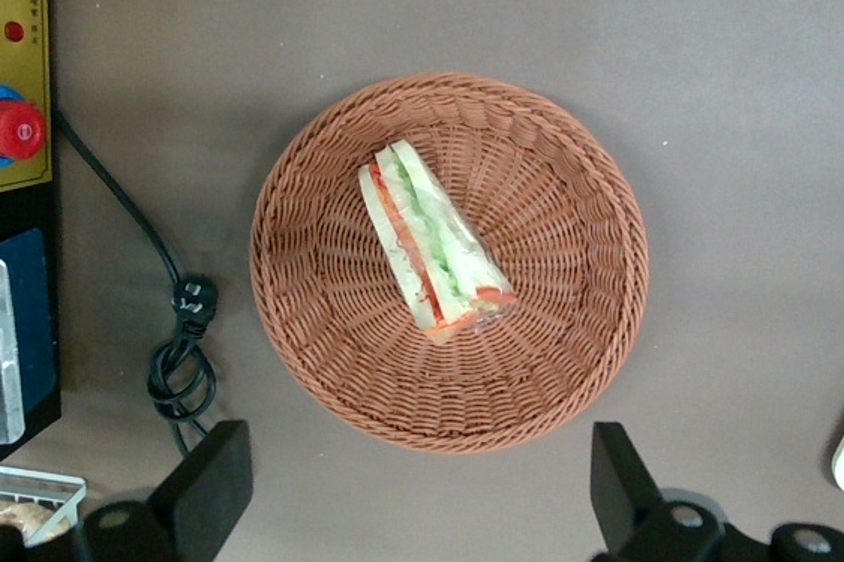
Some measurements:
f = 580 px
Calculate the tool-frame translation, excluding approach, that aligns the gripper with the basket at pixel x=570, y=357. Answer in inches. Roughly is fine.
Go 4 in right and 3 in down.

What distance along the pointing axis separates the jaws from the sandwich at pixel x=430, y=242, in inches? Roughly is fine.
Looks like 9 in.

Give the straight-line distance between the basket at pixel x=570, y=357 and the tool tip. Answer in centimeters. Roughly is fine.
32 cm from the fingertips.

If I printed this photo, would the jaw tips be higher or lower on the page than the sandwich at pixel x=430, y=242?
The jaw tips are lower in the photo.

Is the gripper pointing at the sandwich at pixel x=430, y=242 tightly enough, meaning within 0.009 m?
No.

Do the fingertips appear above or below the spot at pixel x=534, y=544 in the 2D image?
In the 2D image, the fingertips are above the spot at pixel x=534, y=544.

